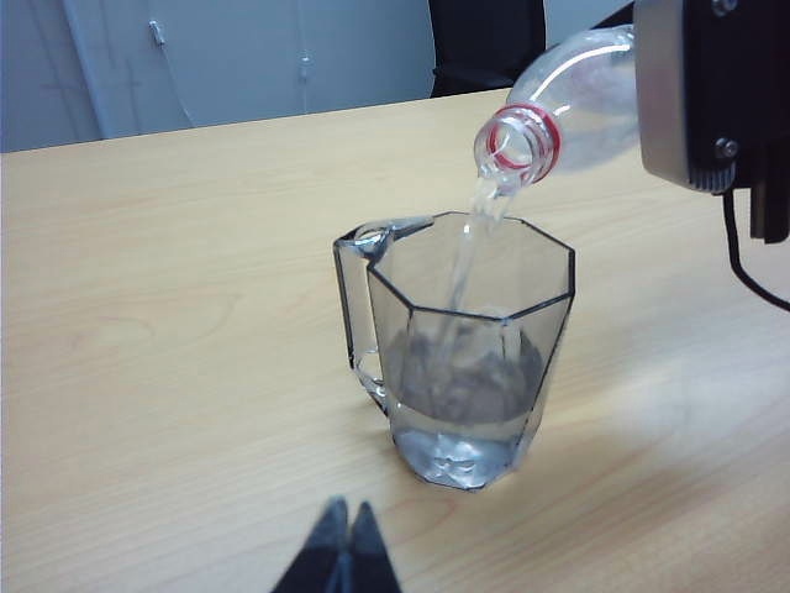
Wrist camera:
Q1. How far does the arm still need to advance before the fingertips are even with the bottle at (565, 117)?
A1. 165 mm.

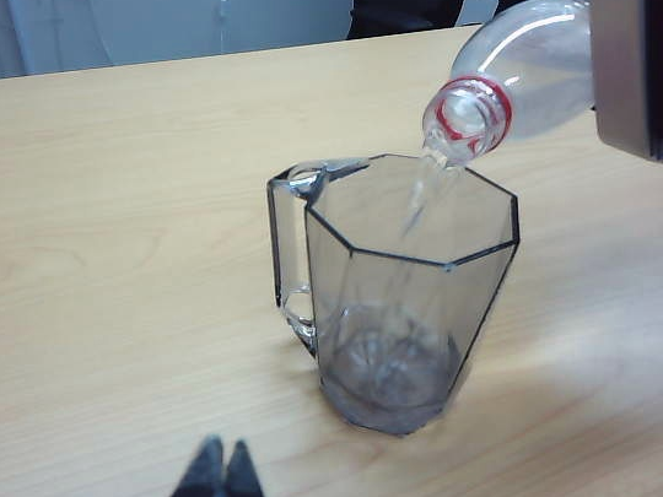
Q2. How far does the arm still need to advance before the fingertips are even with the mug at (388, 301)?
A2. 97 mm.

